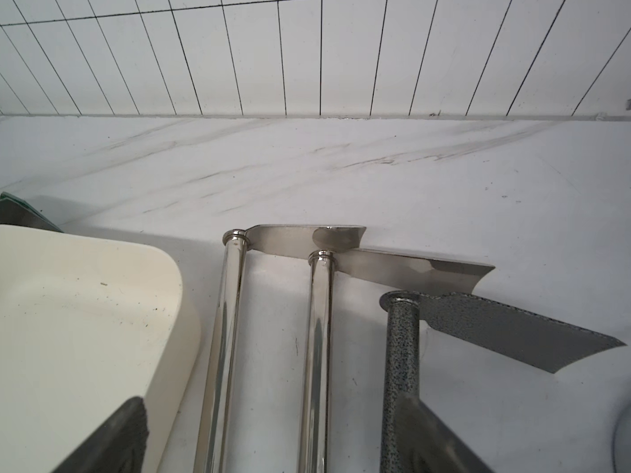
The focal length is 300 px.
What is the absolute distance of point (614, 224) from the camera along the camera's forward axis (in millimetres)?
342

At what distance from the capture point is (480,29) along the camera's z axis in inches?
15.69

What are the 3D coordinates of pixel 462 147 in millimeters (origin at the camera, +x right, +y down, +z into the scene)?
(183, -105, 420)

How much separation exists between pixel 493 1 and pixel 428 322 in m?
0.351

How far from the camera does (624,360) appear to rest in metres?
0.262

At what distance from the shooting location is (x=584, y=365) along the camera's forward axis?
25.9 centimetres

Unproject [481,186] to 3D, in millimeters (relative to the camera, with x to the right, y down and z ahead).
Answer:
(184, -52, 376)

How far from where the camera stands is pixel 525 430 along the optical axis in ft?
0.756

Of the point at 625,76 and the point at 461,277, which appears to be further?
the point at 625,76

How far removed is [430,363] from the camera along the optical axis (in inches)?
10.10

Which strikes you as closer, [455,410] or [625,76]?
[455,410]

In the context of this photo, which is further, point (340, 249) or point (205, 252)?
point (205, 252)

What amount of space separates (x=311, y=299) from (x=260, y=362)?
0.067 meters

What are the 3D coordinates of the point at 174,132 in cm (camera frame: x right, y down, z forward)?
(-23.7, -16.1, 47.0)

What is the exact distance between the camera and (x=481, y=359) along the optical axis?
260mm

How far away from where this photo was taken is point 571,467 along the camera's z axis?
0.219 metres

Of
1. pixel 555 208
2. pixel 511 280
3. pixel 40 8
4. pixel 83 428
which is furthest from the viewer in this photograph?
pixel 40 8

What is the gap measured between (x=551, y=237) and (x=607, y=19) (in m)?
0.247

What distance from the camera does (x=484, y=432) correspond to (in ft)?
0.749

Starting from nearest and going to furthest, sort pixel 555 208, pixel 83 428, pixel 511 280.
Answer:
1. pixel 83 428
2. pixel 511 280
3. pixel 555 208

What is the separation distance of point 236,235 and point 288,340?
0.360 ft

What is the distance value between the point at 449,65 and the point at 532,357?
13.54 inches

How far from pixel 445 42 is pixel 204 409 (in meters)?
0.468
